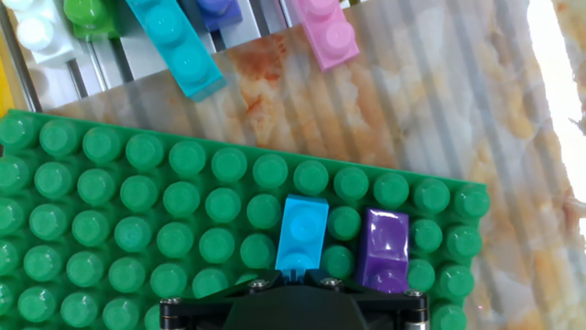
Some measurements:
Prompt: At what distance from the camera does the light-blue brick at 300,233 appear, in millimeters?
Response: 287 mm

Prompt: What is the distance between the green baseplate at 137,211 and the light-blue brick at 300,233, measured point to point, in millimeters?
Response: 128 mm

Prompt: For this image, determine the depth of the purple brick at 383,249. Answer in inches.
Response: 11.9 in

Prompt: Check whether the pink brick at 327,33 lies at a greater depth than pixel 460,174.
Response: no

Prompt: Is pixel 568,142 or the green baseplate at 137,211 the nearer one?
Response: the green baseplate at 137,211

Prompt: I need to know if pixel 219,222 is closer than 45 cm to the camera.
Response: yes

